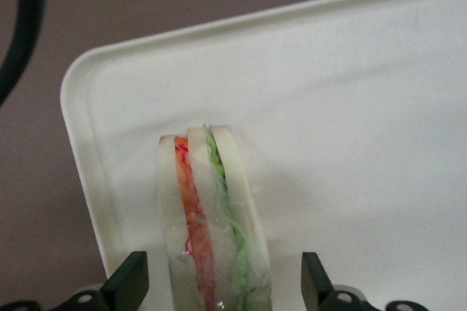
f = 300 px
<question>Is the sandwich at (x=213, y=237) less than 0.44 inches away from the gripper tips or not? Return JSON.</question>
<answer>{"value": false}</answer>
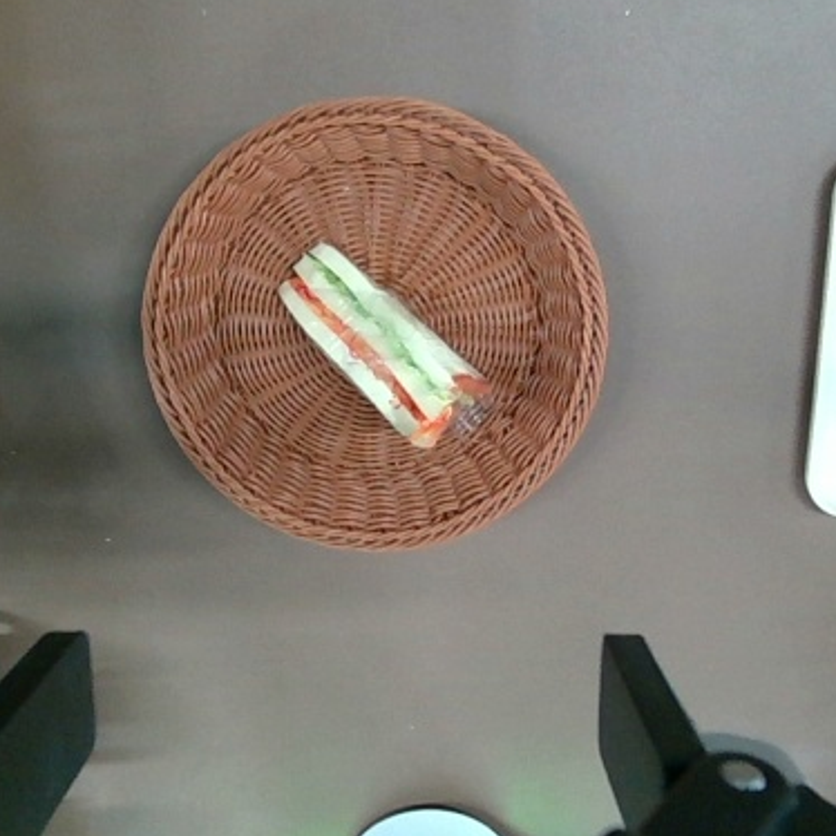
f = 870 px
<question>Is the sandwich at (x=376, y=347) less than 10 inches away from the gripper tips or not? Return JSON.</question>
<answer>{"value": false}</answer>
